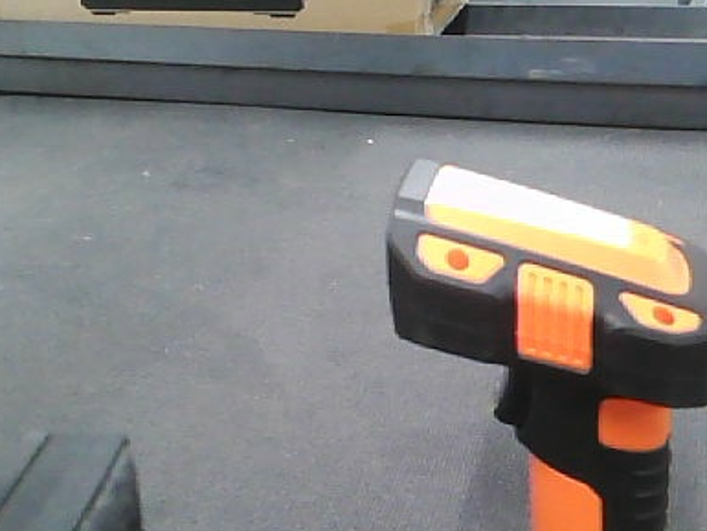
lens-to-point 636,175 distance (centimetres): 69
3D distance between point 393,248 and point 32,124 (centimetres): 76
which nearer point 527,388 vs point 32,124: point 527,388
